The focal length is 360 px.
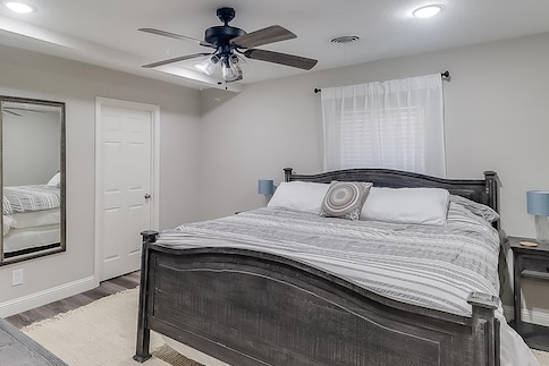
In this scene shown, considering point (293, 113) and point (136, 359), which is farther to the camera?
point (293, 113)

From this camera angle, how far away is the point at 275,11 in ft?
8.30

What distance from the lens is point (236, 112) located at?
4868 millimetres

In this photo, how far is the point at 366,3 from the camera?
248 cm

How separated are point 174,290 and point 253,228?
29.3 inches

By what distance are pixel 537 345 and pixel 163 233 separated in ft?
9.57

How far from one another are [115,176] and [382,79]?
10.3ft

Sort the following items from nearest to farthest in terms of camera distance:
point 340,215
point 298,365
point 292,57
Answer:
point 298,365 < point 292,57 < point 340,215

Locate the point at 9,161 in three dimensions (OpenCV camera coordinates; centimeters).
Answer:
(-235, -19, 301)

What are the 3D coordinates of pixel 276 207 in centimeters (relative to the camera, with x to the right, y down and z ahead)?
(1, 25, 375)

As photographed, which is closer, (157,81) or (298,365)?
(298,365)

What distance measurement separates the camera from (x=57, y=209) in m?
3.41

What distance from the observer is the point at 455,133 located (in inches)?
139

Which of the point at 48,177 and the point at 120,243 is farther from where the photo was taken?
the point at 120,243

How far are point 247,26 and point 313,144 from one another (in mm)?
1826

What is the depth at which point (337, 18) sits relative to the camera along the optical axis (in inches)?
107

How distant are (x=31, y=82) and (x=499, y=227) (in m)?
4.39

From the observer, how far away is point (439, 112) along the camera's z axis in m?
3.55

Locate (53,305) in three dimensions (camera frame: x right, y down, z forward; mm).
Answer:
(-2094, 1159, 3312)

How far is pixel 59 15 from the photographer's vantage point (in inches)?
99.0

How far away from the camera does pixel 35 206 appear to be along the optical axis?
10.7ft

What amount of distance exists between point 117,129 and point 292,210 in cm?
219

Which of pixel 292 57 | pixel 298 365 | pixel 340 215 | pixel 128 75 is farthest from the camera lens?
pixel 128 75
